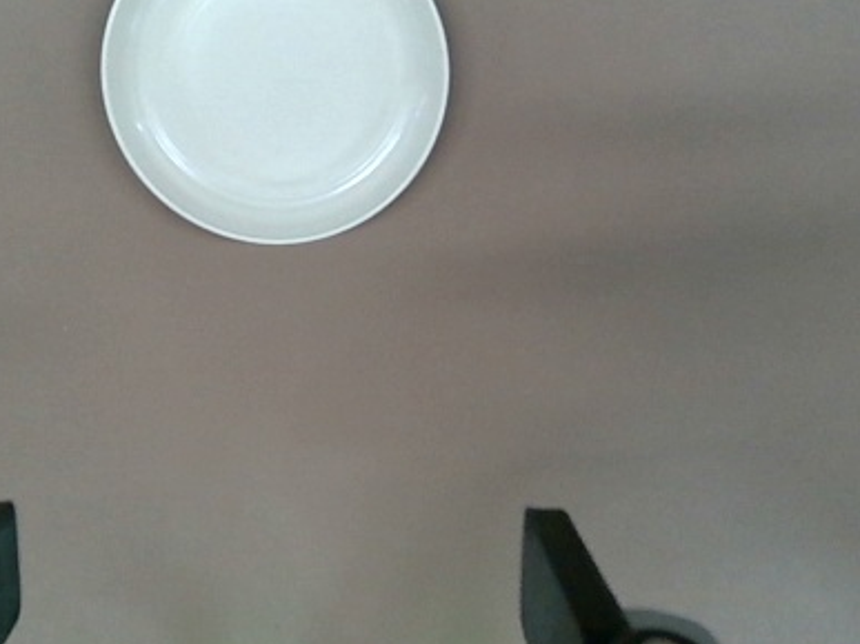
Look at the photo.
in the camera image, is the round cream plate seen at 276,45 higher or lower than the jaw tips Higher.
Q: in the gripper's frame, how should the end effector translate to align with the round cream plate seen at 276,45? 2 cm to the left; 12 cm up.
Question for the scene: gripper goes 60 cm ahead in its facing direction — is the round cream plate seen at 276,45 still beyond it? No.
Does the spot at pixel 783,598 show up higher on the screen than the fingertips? No.
